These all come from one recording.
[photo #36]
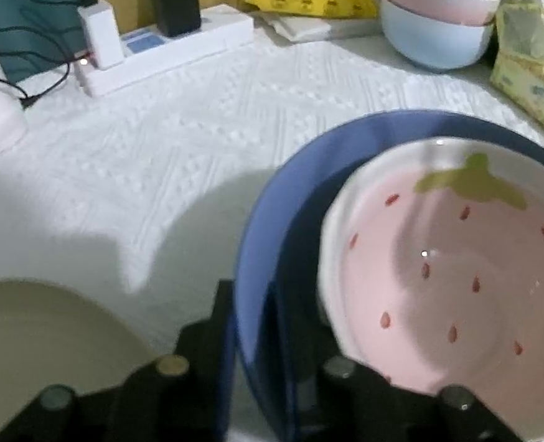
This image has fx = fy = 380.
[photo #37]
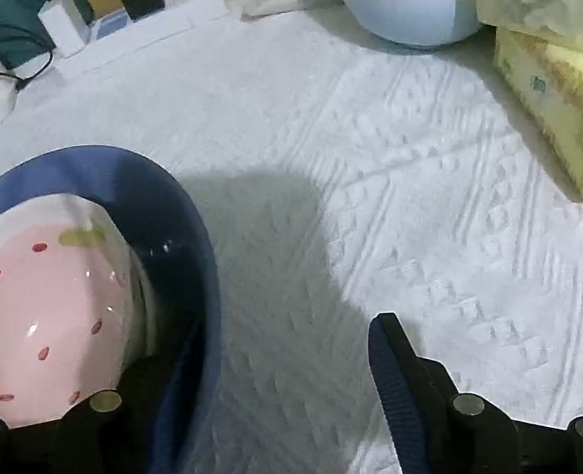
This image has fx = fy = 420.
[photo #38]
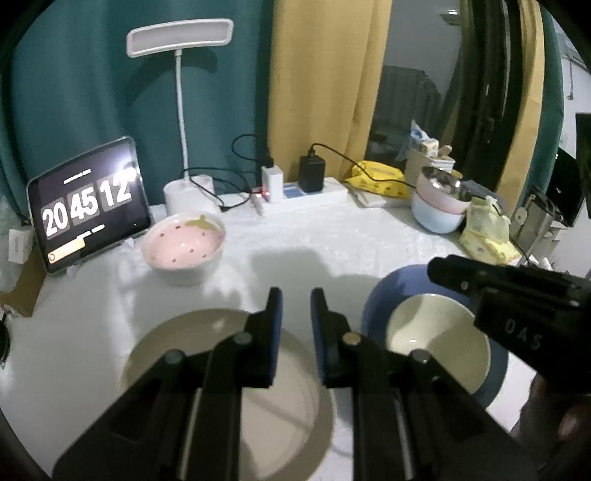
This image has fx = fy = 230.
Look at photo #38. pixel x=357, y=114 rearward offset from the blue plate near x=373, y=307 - 218 mm
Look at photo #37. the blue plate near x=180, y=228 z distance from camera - 130 mm
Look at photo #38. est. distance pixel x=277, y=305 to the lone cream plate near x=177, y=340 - 163 mm
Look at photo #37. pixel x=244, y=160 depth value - 249 mm
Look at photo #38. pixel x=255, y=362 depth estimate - 70 mm
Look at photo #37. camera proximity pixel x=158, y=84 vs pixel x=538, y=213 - pixel x=538, y=213
